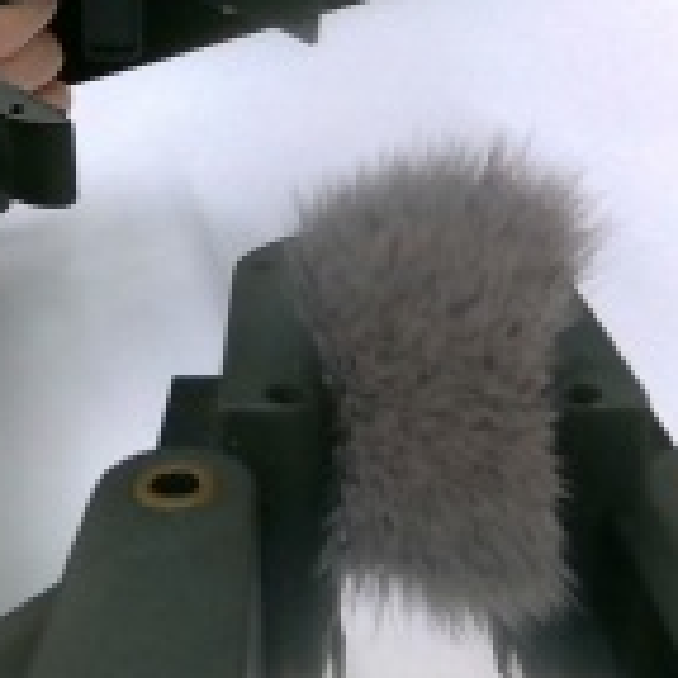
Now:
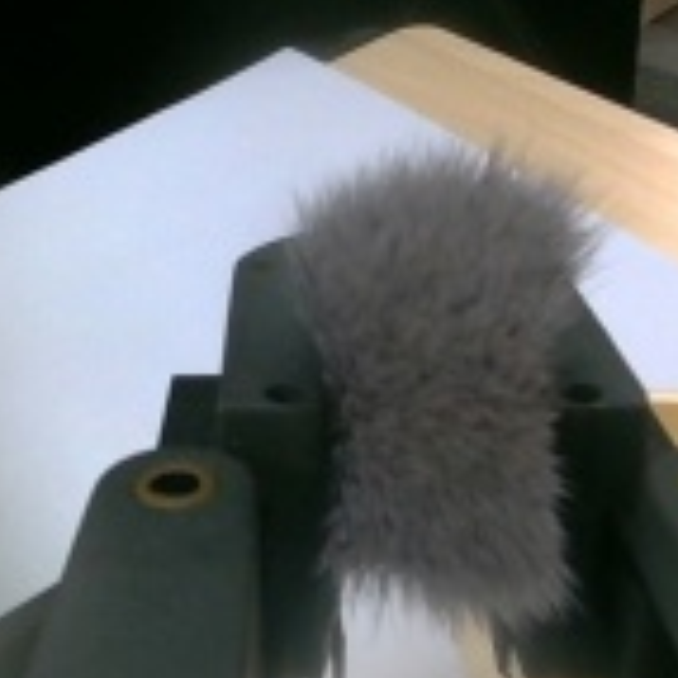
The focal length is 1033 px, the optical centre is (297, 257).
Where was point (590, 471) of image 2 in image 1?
on the gripper
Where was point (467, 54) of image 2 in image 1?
out of view
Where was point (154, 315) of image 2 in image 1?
out of view
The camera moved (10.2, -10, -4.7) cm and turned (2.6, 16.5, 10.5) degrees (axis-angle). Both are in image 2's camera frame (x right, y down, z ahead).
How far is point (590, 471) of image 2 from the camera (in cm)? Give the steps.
Match in image 1: it moves with the camera, so can't triangulate
Estimated depth ~ 7.8 cm
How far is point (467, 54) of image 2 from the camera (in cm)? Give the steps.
Match in image 1: out of view, so can't triangulate
Estimated depth ~ 66.4 cm
